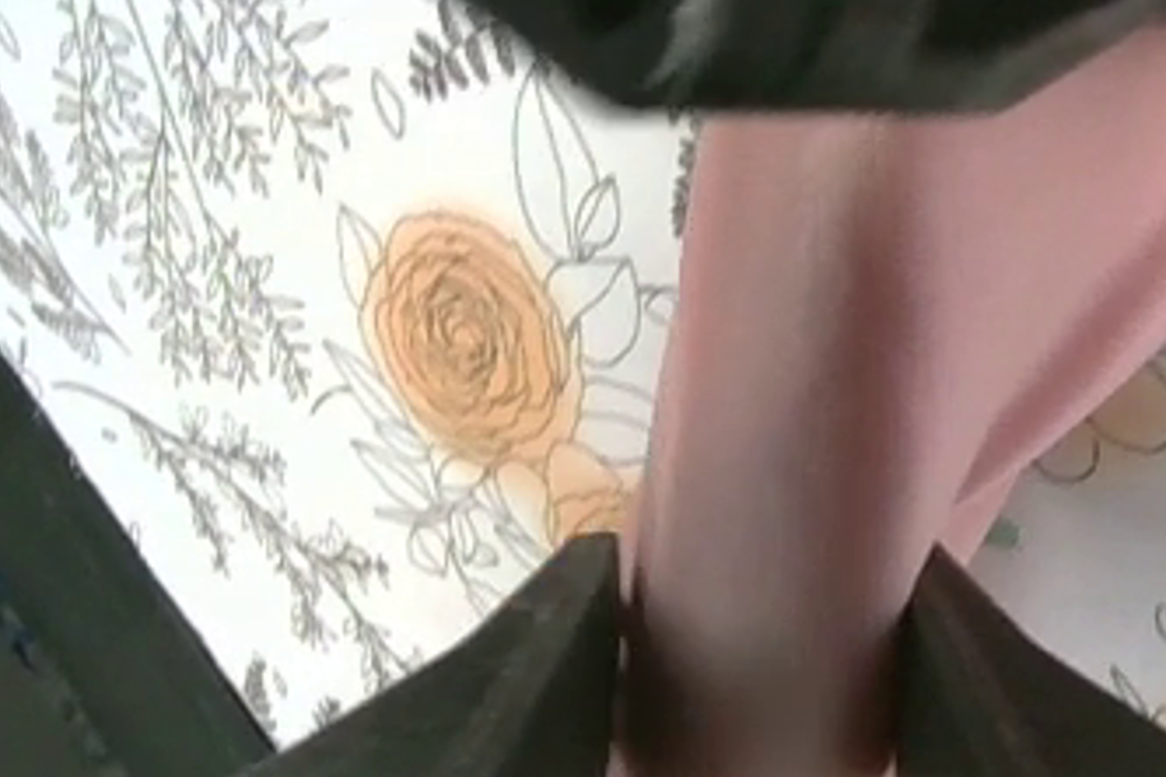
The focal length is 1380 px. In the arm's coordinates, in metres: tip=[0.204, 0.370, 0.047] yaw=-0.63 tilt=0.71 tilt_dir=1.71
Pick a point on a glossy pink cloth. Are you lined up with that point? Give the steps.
Glossy pink cloth: pixel (915, 299)
Where the gripper would land if lowered straight down: (751, 563)
Offset right in the picture: about 0.022 m
Offset up in the picture: about 0.036 m
Picture right, in the arm's axes = (cos(yaw), sin(yaw)) = (cos(-0.63), sin(-0.63)) = (0.808, -0.589)
Picture up, in the arm's axes = (-sin(yaw), cos(yaw)) = (0.589, 0.808)
Move = offset right * picture right + offset up * picture up = 0.022 * (0.808, -0.589) + 0.036 * (0.589, 0.808) = (0.039, 0.016) m
Goal = tip + move = (0.204, 0.370) + (0.039, 0.016) = (0.243, 0.386) m
Distance to move = sqrt(0.039^2 + 0.016^2) = 0.042 m
Lined up (within 0.02 m)? 0.042 >= 0.02, so no
